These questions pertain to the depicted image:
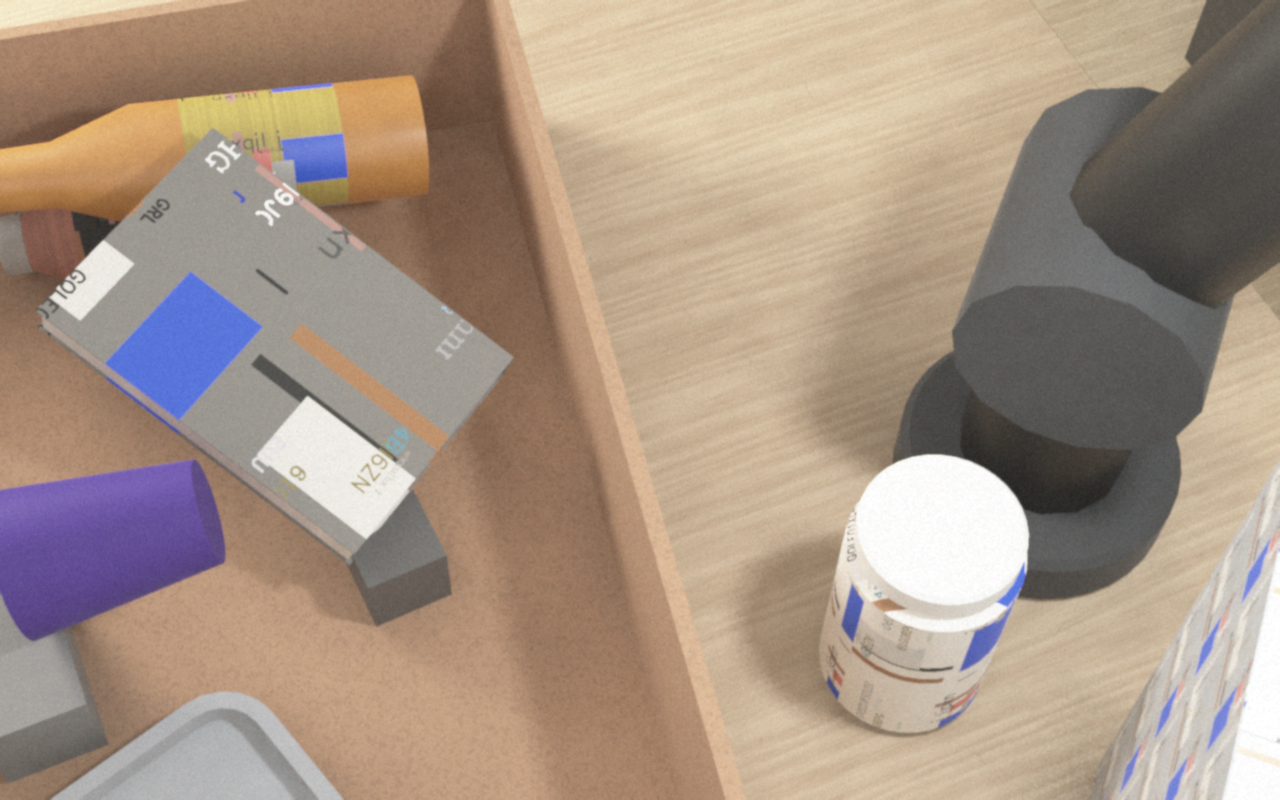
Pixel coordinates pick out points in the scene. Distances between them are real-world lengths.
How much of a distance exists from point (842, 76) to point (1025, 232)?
1.138 ft

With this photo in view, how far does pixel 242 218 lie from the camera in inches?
33.52

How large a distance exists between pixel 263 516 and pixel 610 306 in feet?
0.688

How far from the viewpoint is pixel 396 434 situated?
83.6cm

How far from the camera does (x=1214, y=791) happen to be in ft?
1.742

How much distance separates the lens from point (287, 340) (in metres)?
0.838

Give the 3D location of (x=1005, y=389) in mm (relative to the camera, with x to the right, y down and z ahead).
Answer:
(151, -4, 767)

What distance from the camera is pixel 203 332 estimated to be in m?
0.829

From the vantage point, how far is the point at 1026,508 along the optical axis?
0.860 meters

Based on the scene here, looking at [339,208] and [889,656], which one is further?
[339,208]

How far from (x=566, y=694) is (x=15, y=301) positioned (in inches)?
14.18

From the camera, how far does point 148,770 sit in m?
0.807

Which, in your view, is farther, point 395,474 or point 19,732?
point 395,474

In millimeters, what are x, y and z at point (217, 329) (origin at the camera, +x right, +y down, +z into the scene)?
(-190, -32, 831)

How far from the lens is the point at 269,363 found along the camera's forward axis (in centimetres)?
83.2

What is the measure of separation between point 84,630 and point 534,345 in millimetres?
259

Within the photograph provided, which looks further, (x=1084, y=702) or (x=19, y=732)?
(x=1084, y=702)

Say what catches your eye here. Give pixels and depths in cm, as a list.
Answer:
- jar (922, 592): 73.2 cm
- cup (103, 542): 75.9 cm
